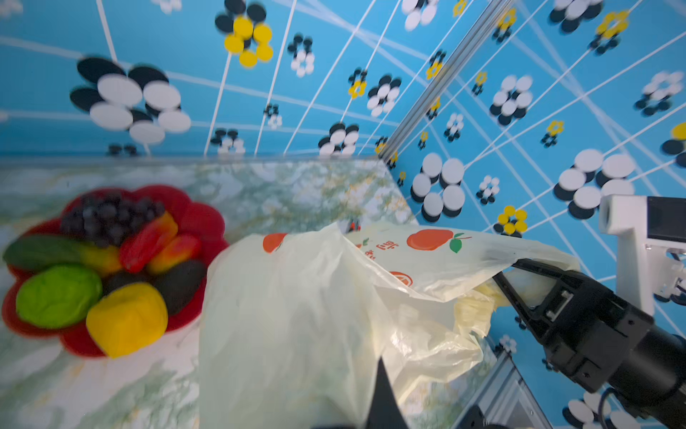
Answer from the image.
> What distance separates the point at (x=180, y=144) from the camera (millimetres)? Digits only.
542
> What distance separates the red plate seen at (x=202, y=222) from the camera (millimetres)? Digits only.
457
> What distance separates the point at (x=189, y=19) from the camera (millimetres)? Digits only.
382
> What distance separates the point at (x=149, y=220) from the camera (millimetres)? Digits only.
384
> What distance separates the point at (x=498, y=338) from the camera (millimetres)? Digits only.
731
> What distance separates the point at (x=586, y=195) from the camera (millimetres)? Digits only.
549
